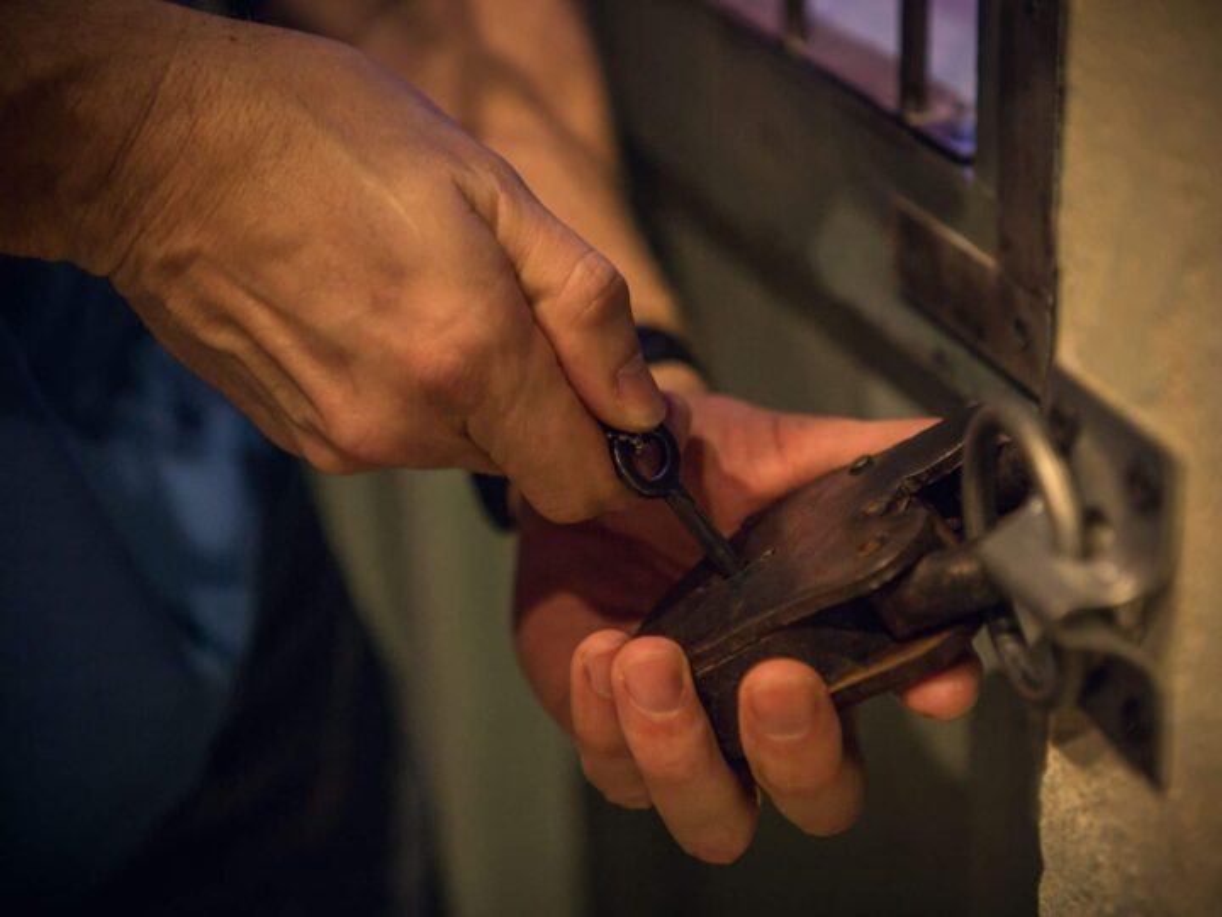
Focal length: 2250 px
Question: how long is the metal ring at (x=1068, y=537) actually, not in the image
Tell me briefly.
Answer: 0.059 meters, roughly.

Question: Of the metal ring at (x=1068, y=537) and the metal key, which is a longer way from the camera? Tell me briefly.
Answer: The more distant is the metal key.

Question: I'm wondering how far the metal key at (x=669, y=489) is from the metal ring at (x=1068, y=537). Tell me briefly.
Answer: I'd say 0.166 meters.

